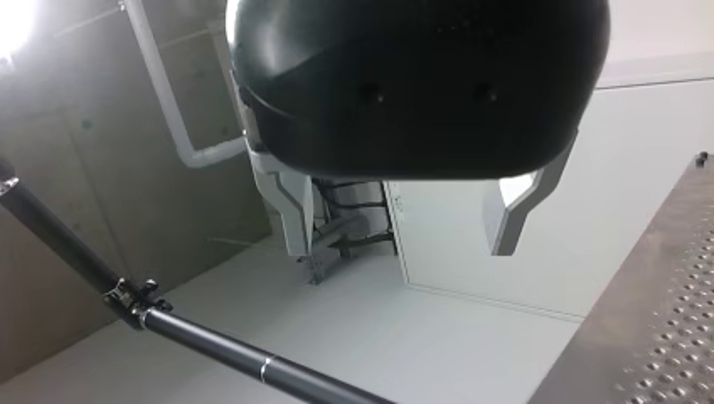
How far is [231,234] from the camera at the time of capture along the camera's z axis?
8.566ft

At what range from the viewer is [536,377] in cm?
134.2

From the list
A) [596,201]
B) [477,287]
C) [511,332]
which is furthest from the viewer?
[477,287]

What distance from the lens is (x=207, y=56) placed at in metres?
2.27

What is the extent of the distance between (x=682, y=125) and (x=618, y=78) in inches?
6.92

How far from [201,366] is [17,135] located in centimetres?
108.3

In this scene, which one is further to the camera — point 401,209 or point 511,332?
point 401,209

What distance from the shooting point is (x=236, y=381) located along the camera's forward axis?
165.0 cm

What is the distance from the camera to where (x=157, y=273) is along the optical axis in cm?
233.2

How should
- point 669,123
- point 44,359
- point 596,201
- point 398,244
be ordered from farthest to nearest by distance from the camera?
point 44,359, point 398,244, point 596,201, point 669,123

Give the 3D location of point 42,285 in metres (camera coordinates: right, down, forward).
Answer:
(-1.232, 0.260, 1.978)

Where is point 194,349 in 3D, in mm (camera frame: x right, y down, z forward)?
(-192, 150, 585)

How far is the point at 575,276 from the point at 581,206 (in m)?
0.22

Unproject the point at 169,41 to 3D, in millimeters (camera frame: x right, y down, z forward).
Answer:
(-802, -732, 2127)

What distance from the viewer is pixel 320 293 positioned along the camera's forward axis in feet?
6.72

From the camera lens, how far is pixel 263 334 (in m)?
1.86

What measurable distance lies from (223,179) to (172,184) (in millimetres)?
265

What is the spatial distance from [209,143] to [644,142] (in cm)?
176.4

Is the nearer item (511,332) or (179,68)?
(511,332)

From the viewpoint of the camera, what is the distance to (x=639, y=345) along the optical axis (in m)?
0.39

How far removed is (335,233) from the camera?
7.206 feet

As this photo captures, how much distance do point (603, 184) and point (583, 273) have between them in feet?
0.91

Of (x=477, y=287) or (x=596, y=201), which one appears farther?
(x=477, y=287)
